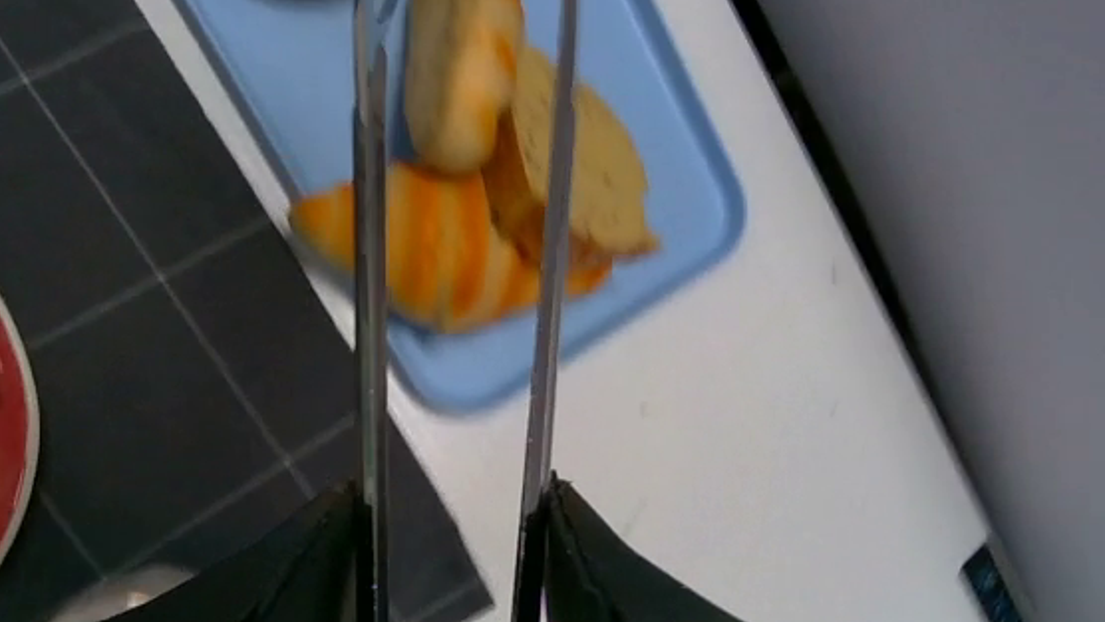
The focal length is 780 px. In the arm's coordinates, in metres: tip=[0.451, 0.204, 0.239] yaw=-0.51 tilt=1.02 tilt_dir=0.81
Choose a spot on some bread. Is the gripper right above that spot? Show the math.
Bread: pixel (466, 38)
Where the gripper would land: (294, 481)
Offset right in the image ≈ 0.051 m
Offset up in the image ≈ 0.177 m
Image right, in the arm's axes = (cos(yaw), sin(yaw)) = (cos(-0.51), sin(-0.51)) = (0.873, -0.488)
Image up, in the arm's axes = (-sin(yaw), cos(yaw)) = (0.488, 0.873)
Move = offset right * image right + offset up * image up = 0.051 * (0.873, -0.488) + 0.177 * (0.488, 0.873) = (0.131, 0.130) m
New position = tip + move = (0.451, 0.204) + (0.131, 0.130) = (0.582, 0.334) m
Length of the move = sqrt(0.131^2 + 0.130^2) = 0.185 m
Lined up (within 0.02 m)? 0.185 >= 0.02, so no
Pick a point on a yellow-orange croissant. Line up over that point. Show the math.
Yellow-orange croissant: pixel (456, 277)
Where the gripper would land: (294, 481)
Offset right in the image ≈ 0.057 m
Offset up in the image ≈ 0.087 m
Image right, in the arm's axes = (cos(yaw), sin(yaw)) = (cos(-0.51), sin(-0.51)) = (0.873, -0.488)
Image up, in the arm's axes = (-sin(yaw), cos(yaw)) = (0.488, 0.873)
Move = offset right * image right + offset up * image up = 0.057 * (0.873, -0.488) + 0.087 * (0.488, 0.873) = (0.092, 0.048) m
New position = tip + move = (0.451, 0.204) + (0.092, 0.048) = (0.543, 0.252) m
Length of the move = sqrt(0.092^2 + 0.048^2) = 0.104 m
Lined up before moving (within 0.02 m)? 0.104 >= 0.02, so no
